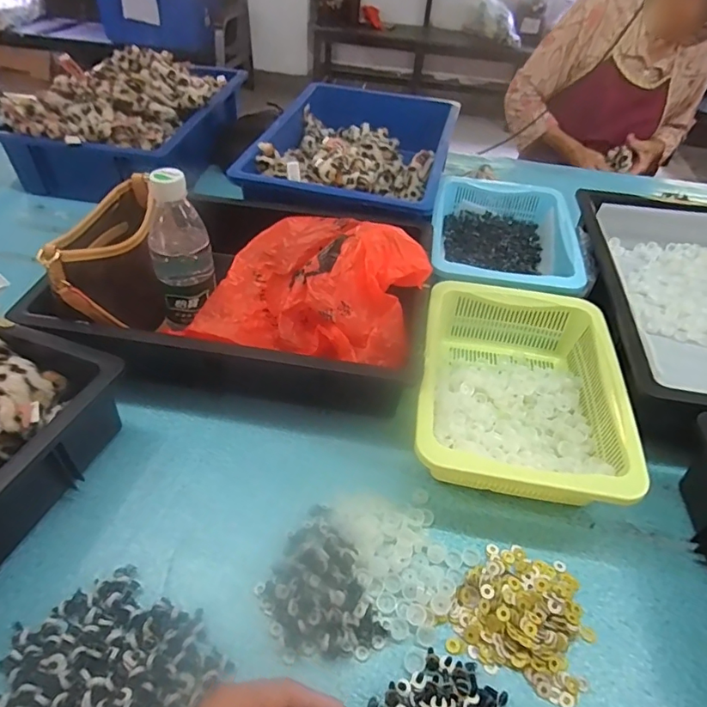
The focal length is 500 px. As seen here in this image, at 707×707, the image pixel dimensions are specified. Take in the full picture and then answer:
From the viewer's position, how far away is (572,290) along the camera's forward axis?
0.66m

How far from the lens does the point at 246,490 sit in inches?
19.44

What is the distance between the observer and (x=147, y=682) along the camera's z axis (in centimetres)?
36.6

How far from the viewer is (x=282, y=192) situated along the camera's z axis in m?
0.78

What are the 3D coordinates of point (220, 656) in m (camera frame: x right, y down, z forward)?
(-0.102, 0.233, 0.383)

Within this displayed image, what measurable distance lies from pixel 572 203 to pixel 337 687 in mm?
754

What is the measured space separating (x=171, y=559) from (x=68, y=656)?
9.7 cm

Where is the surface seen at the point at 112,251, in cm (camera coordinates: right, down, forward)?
(-26.3, -11.1, 54.3)

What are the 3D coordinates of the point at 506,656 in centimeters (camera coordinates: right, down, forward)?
(12.2, 24.2, 40.0)

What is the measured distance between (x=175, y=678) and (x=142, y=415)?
26.4 cm

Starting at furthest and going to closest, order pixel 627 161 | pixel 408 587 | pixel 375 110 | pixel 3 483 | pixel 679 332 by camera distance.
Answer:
pixel 627 161
pixel 375 110
pixel 679 332
pixel 408 587
pixel 3 483

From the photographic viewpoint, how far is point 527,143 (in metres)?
1.35

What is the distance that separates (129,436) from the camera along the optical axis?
0.52 m

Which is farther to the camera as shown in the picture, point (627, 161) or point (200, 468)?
point (627, 161)

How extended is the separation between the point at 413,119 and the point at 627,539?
927 mm

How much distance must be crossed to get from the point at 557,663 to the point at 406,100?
104.5cm

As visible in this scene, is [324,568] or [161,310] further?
[161,310]

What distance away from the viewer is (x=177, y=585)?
0.42 m

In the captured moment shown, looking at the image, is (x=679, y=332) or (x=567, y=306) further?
(x=679, y=332)

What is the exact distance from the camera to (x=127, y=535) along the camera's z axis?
44.9 cm

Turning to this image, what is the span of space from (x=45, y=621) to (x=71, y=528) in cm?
8.1

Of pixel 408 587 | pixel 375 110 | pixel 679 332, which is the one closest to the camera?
pixel 408 587

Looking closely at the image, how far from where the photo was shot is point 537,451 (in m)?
0.51
